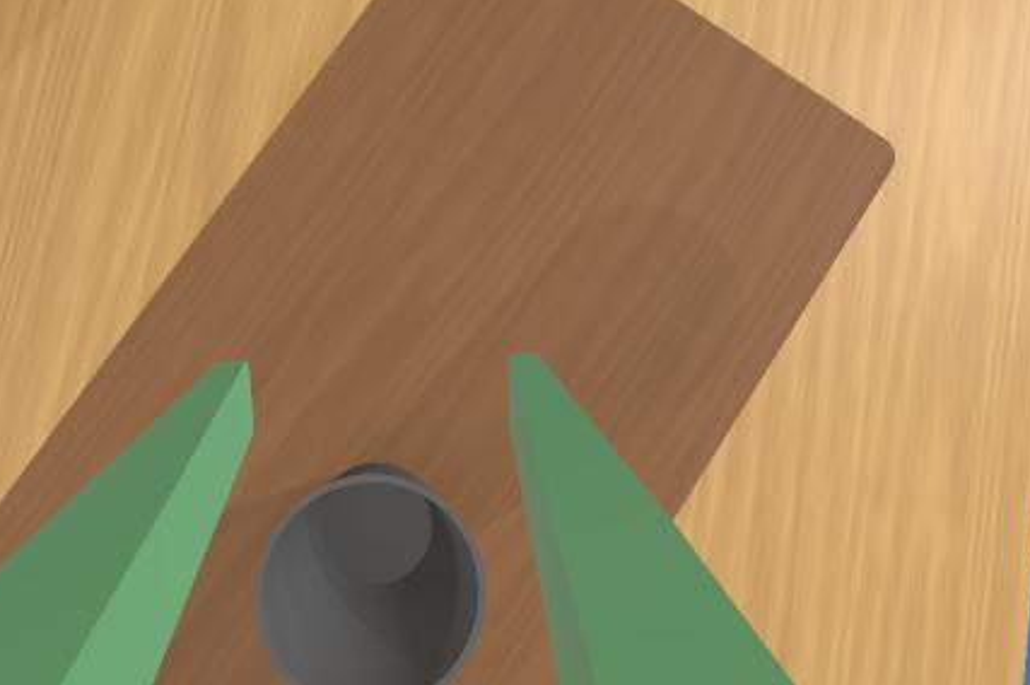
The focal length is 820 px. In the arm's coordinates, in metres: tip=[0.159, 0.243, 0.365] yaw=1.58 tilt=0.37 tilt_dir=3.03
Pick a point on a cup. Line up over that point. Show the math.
Cup: at (370, 584)
Going straight down, the gripper lands at: (389, 345)
Error right in the image ~ -0.012 m
Error up in the image ~ -0.120 m
Image right, in the arm's axes = (cos(yaw), sin(yaw)) = (cos(1.58), sin(1.58)) = (-0.009, 1.000)
Image up, in the arm's axes = (-sin(yaw), cos(yaw)) = (-1.000, -0.009)
Move = error right * image right + error up * image up = -0.012 * (-0.009, 1.000) + (-0.120) * (-1.000, -0.009) = (0.120, -0.011) m
New position = tip + move = (0.159, 0.243) + (0.120, -0.011) = (0.279, 0.232) m
Length of the move = sqrt(0.120**2 + (-0.011)**2) = 0.121 m
Lined up already (within 0.02 m)? 0.121 >= 0.02, so no
